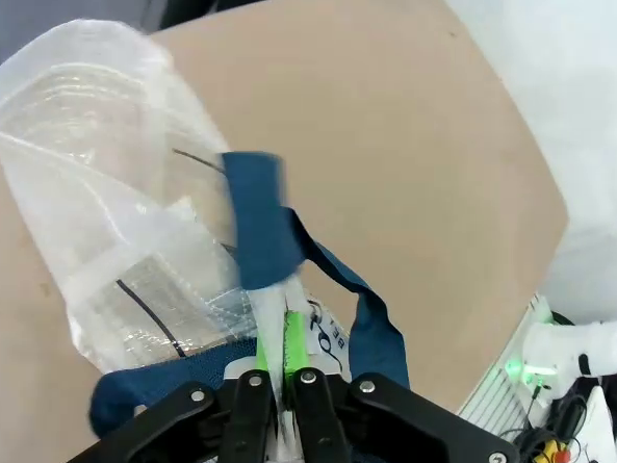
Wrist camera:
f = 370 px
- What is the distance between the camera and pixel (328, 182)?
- It's 16.4 inches away.
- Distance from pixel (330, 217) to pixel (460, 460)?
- About 13.5 inches, straight-line.
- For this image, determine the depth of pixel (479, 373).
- It's roughly 18.1 inches from the lens.
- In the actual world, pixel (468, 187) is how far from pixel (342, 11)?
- 12.7 inches or so.
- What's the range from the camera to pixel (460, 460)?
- About 2.8 inches.
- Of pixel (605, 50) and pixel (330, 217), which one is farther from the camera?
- My answer is pixel (605, 50).
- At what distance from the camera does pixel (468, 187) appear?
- I'd say 20.6 inches.
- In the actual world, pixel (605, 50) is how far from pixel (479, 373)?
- Around 40.5 inches.
